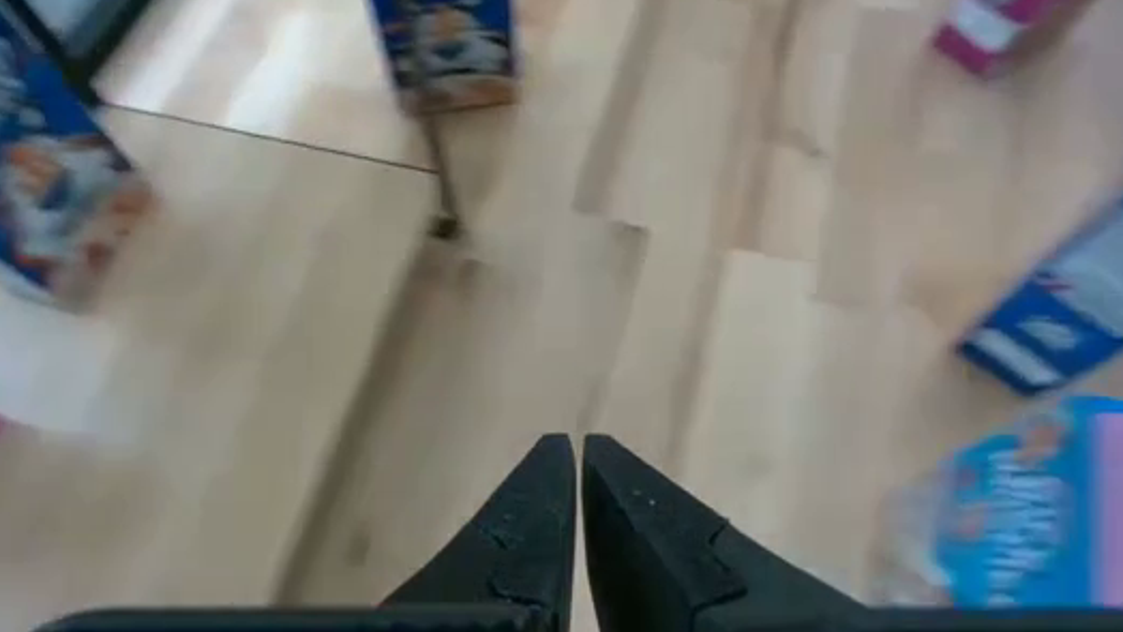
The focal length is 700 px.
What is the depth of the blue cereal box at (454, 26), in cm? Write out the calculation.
Physical span ≈ 7.0 cm
Endpoints: (379, 32), (514, 22)
Span in the image = √((514 − 379)² + (32 − 22)²) = 135 px
Distance = focal length × physical span ÷ span in the image = 700 × 7.0 ÷ 135 = 36.3 cm
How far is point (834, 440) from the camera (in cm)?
31.8
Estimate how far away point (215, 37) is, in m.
0.45
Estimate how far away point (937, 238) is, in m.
0.36
